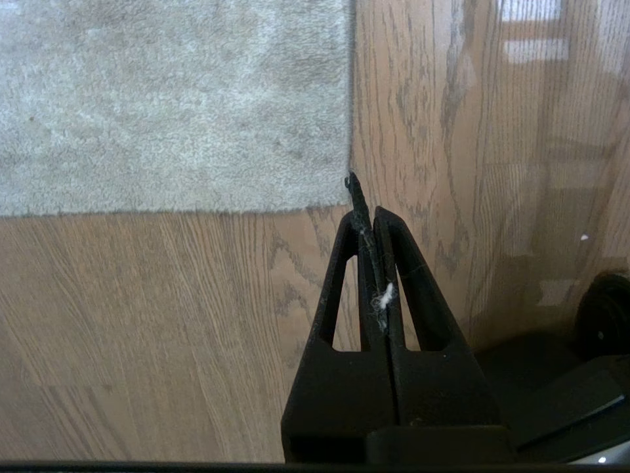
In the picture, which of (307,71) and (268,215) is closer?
(307,71)

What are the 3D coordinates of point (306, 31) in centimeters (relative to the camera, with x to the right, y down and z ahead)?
(-0.8, -19.3, 40.7)

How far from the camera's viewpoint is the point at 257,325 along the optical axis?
0.586 meters

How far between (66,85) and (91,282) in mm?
250

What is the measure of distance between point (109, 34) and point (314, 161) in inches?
9.16

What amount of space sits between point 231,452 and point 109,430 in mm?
197

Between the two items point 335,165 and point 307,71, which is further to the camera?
point 335,165

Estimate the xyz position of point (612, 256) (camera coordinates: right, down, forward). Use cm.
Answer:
(37.0, 2.5, 50.9)

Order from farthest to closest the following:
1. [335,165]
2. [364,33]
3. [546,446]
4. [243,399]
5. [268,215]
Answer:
1. [243,399]
2. [268,215]
3. [335,165]
4. [364,33]
5. [546,446]

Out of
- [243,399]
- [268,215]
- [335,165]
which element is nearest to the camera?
[335,165]

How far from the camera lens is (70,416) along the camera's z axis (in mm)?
686

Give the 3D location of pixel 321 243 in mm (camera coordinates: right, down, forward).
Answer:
(8, 9, 525)

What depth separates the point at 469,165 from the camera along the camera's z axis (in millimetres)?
471

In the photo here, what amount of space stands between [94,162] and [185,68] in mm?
153

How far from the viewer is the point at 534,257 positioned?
517 millimetres

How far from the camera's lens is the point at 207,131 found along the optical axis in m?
0.455

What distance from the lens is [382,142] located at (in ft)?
1.529

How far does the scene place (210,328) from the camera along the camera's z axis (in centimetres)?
59.3

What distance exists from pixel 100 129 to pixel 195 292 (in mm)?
224

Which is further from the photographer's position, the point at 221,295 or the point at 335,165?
the point at 221,295

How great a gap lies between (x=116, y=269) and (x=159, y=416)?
0.878 ft

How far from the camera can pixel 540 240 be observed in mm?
506

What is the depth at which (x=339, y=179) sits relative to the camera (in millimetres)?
471
